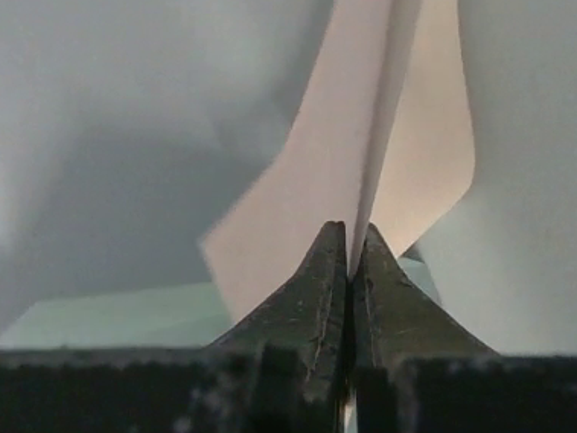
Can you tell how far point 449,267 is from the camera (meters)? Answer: About 0.202 m
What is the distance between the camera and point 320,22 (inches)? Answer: About 7.8 in
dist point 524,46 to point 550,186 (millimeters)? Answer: About 40 mm
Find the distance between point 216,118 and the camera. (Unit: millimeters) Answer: About 226 mm
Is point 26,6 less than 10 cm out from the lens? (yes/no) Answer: No
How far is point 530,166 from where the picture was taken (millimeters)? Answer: About 181 mm
